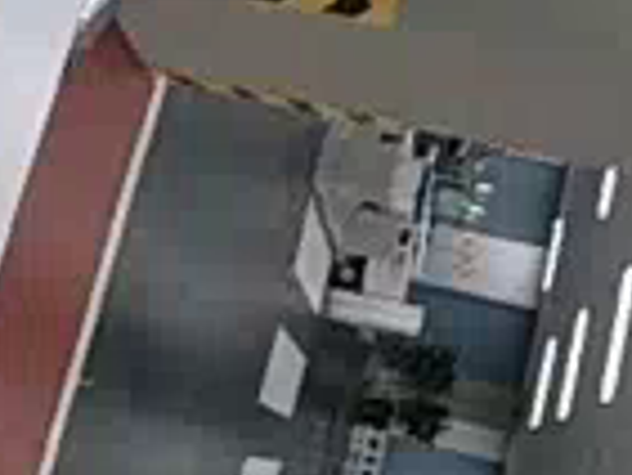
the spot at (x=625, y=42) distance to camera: 7 ft
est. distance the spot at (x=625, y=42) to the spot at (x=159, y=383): 9 ft
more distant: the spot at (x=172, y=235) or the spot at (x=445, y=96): The spot at (x=172, y=235)
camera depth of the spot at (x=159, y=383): 14 ft
